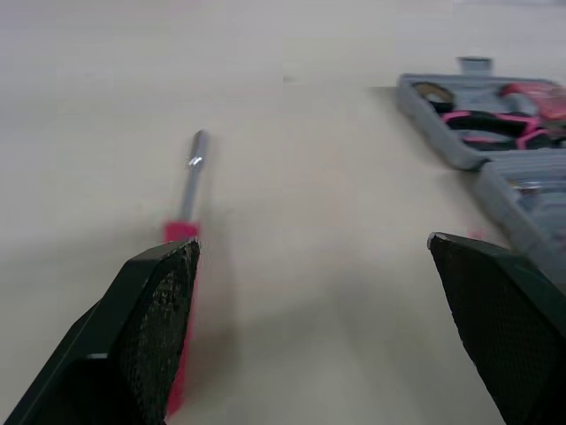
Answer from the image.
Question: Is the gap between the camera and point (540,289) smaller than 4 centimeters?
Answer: No.

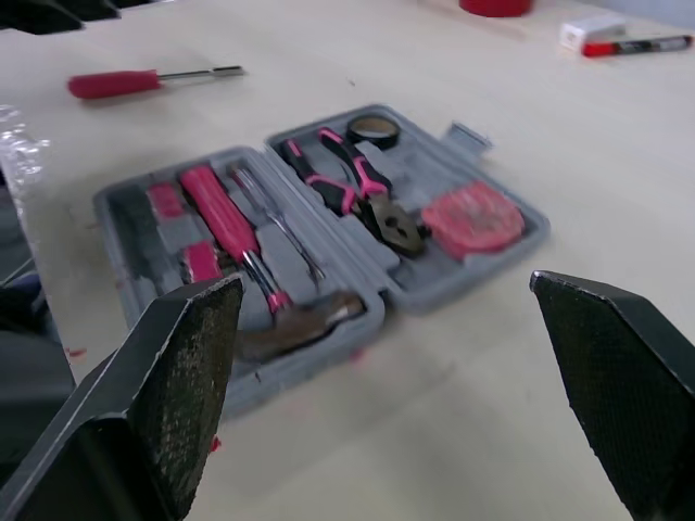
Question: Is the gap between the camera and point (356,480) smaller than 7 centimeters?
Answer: No.

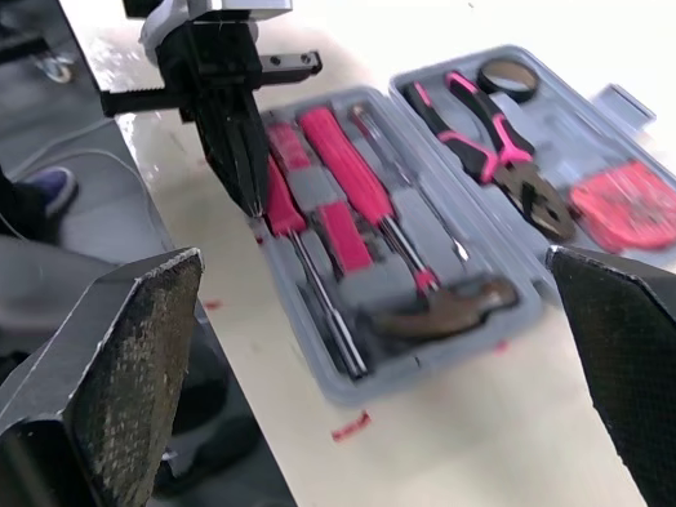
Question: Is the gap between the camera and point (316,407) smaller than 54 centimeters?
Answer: Yes.

